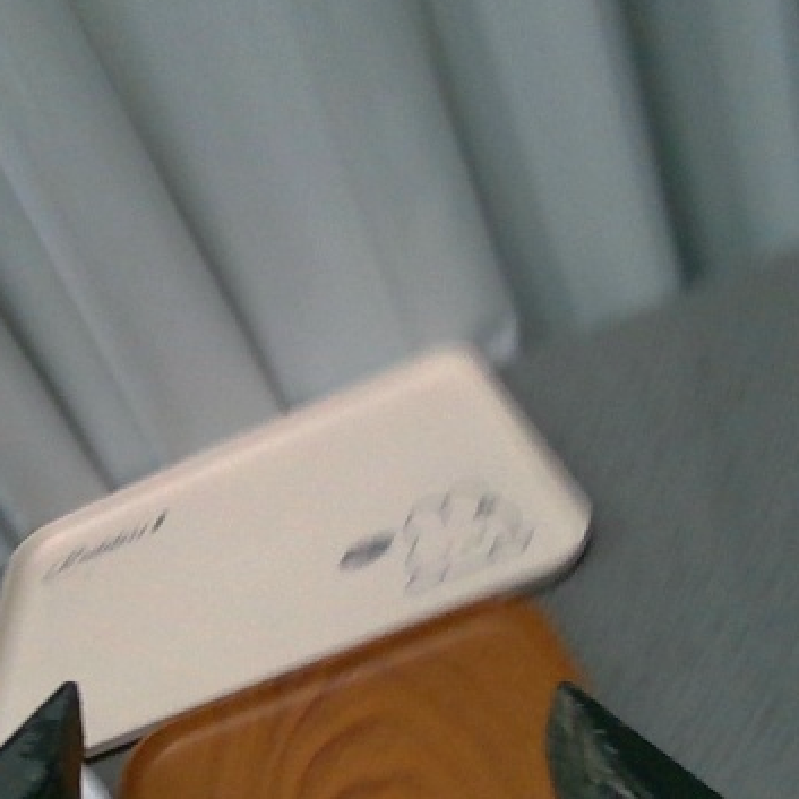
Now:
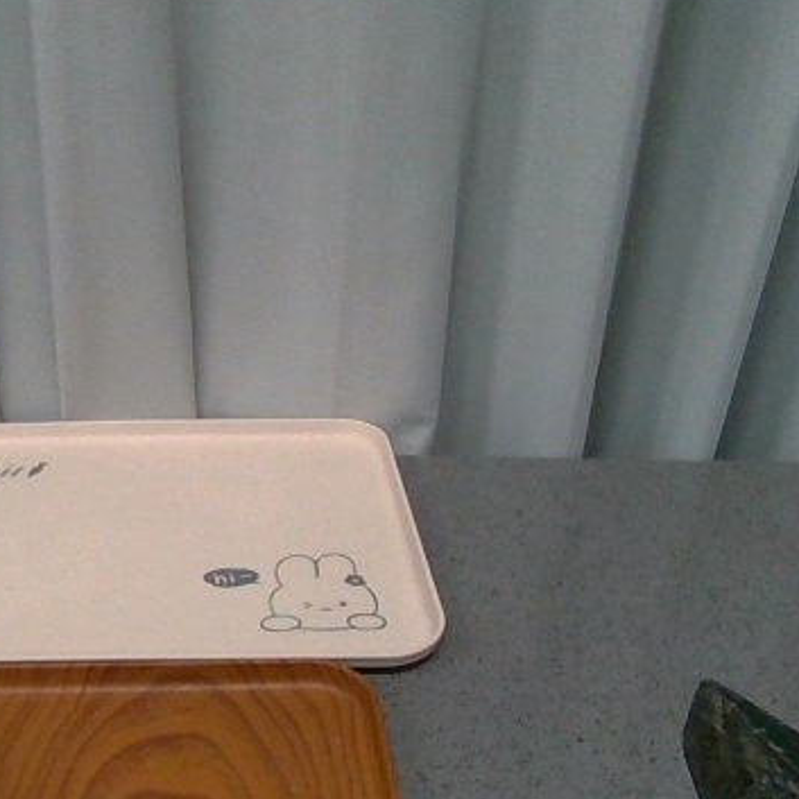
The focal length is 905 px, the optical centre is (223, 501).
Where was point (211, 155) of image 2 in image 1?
[190, 169]
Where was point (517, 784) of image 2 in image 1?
[717, 650]
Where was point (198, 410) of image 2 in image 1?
[281, 402]
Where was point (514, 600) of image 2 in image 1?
[656, 463]
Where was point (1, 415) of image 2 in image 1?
[109, 485]
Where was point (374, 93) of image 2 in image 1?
[313, 39]
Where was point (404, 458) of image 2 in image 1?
[499, 364]
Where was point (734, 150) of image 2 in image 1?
out of view
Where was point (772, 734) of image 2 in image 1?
on the gripper
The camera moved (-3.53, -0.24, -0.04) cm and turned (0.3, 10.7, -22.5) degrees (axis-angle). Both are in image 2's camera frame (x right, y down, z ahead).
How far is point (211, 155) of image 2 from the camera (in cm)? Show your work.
Same point in image 1: (190, 169)
Lens distortion: small
Corrected for the turn = (190, 169) rotated by (-0.3, -10.7, 22.5) degrees = (154, 151)
Disparity in x = 154 - 211 = -57 px
Pixels from centre = 154 - 223 = -69 px
Depth = (focal length · move right - pixels from centre · move ahead) / disparity = (905 · (-3.53) - (-69) · (-0.04)) / (-57) = (-3194.65 - 2.76) / (-57) = -3197.41 / (-57) = 56.1 cm
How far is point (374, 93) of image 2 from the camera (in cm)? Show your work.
Same point in image 1: (313, 39)
Lens distortion: small
Corrected for the turn = (313, 39) rotated by (-0.3, -10.7, 22.5) degrees = (314, 89)
Disparity in x = 314 - 374 = -60 px
Pixels from centre = 314 - 223 = 91 px
Depth = (focal length · move right - pixels from centre · move ahead) / disparity = (905 · (-3.53) - 91 · (-0.04)) / (-60) = (-3194.65 - (-3.64)) / (-60) = -3191.01 / (-60) = 53.2 cm
